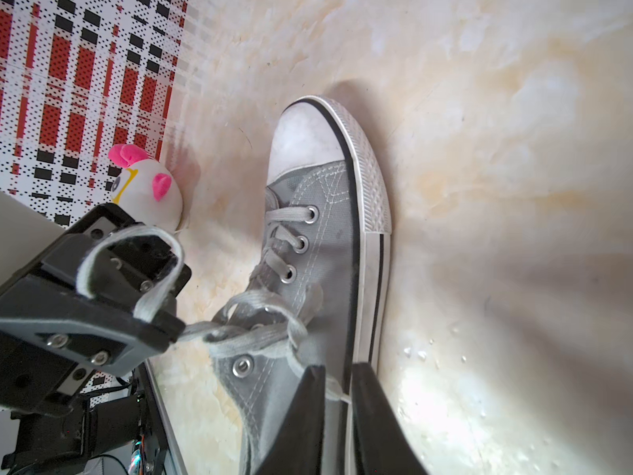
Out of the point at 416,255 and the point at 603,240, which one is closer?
the point at 603,240

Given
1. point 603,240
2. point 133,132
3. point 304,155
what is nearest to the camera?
point 603,240

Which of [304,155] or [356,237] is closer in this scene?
[356,237]

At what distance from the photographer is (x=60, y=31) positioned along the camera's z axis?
0.51 metres

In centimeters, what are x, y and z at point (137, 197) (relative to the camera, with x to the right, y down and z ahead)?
(-24.6, -5.2, 38.7)

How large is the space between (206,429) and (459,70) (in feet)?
1.25

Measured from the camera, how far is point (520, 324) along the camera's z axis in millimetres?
105

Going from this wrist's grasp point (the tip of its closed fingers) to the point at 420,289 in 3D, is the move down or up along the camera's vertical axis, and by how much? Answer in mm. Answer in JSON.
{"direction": "up", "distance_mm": 23}

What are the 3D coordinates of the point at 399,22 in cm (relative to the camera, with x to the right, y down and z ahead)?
(5.3, -12.6, 16.2)

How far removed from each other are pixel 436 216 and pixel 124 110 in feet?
2.33

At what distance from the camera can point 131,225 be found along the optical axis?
0.607 ft

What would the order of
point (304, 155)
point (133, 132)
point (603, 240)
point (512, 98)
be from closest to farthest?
point (603, 240) → point (512, 98) → point (304, 155) → point (133, 132)

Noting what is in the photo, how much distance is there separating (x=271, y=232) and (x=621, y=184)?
0.16m

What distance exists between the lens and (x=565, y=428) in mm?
93

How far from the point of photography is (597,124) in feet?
0.30

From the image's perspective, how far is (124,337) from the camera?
0.11 m

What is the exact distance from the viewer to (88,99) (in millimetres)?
560

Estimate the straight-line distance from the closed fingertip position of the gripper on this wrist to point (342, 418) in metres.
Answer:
0.05

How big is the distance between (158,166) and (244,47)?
0.676 ft

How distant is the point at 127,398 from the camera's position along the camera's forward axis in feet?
1.46

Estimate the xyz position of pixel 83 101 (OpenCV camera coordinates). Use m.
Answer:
(-0.460, -0.252, 0.557)

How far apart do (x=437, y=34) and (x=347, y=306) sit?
5.81 inches

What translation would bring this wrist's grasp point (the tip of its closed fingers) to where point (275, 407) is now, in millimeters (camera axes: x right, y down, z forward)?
(-28, 31, 41)

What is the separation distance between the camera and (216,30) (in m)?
0.41

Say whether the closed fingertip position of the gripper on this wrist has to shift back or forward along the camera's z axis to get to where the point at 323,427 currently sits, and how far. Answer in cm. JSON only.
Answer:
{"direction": "back", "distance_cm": 1.9}

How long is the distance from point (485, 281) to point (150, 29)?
30.32 inches

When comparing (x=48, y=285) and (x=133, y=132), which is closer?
(x=48, y=285)
